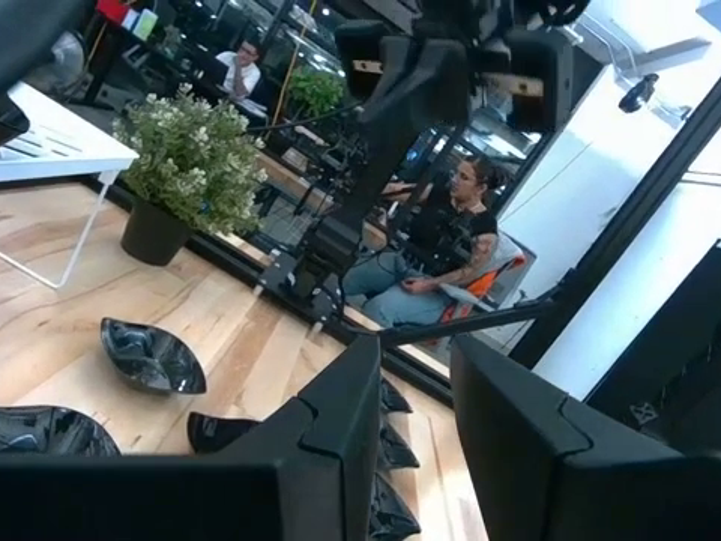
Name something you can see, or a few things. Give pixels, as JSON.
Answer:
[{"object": "seated person", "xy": [446, 242]}]

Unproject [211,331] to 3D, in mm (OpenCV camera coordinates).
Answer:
(-177, 73, 582)

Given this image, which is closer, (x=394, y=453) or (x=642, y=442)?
(x=642, y=442)

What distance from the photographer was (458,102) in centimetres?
34.6

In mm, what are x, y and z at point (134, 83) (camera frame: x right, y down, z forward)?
(-1694, -1402, 3692)

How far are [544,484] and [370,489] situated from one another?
35 millimetres

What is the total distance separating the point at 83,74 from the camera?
12.082ft

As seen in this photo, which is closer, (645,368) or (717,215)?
(645,368)

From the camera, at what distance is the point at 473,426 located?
0.289ft

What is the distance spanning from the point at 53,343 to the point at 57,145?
164mm

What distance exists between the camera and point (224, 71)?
360.4 cm

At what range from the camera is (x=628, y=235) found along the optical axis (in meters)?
0.72

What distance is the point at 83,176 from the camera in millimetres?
763

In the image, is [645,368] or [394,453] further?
[645,368]

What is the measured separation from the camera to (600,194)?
367.9 centimetres

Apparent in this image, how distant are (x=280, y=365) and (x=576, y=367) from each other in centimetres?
348.1

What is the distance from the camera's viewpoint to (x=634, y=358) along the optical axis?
2688mm

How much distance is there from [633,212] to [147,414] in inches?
27.22
